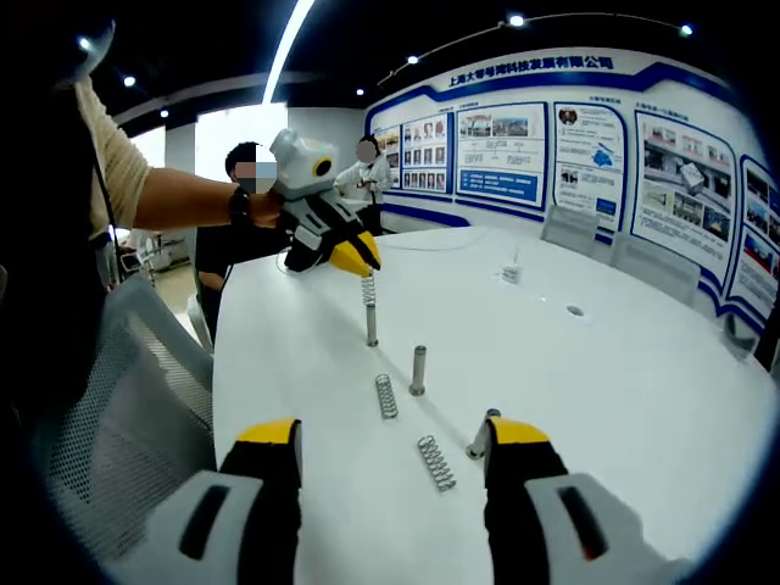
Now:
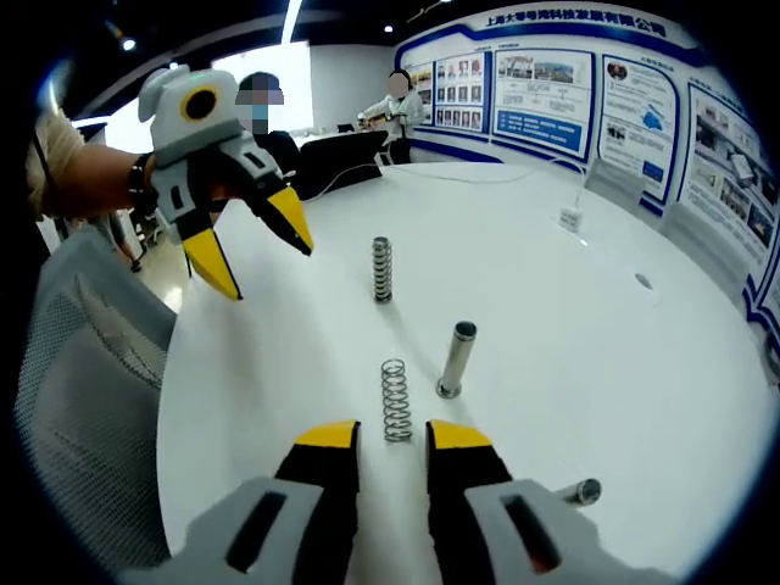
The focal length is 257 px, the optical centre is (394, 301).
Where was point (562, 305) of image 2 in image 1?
[496, 338]
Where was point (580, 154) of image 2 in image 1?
[537, 203]
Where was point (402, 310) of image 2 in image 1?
[384, 350]
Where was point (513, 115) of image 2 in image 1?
[474, 173]
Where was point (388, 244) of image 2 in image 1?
[374, 308]
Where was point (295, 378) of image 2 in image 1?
[321, 392]
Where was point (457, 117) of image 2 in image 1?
[423, 179]
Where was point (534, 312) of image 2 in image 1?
[473, 345]
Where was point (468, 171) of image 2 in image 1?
[428, 240]
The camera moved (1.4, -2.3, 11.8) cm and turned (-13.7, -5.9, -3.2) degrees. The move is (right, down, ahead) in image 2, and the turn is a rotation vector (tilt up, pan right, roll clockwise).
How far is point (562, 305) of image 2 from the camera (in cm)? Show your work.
In image 1: (496, 338)
Lens distortion: too large to triangulate
Estimated depth ≈ 21.7 cm
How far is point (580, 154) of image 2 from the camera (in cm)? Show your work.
In image 1: (537, 203)
Lens distortion: too large to triangulate
Estimated depth ≈ 141.3 cm
